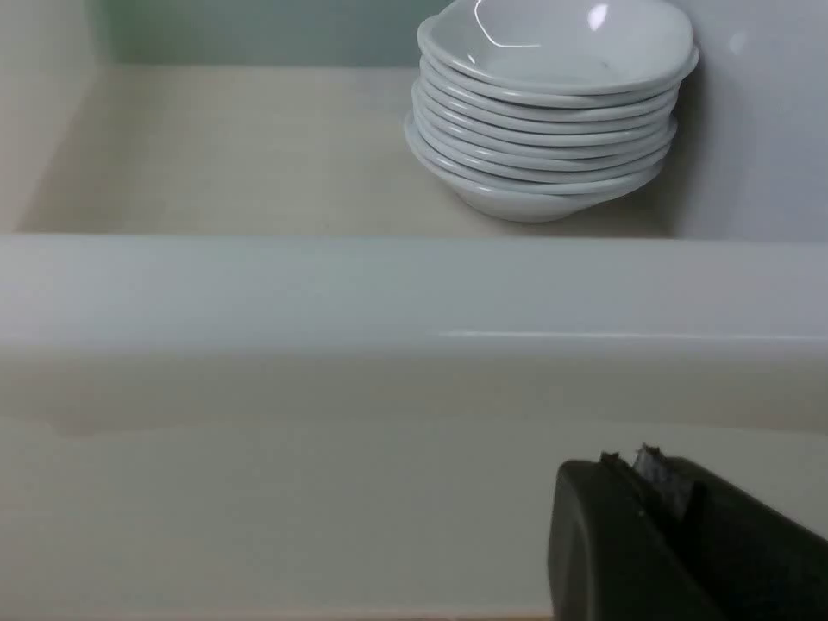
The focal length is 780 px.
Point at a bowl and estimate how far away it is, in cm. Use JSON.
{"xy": [556, 46], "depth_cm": 42.5}
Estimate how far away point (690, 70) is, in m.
0.38
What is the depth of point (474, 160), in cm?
38.4
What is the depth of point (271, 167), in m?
0.47
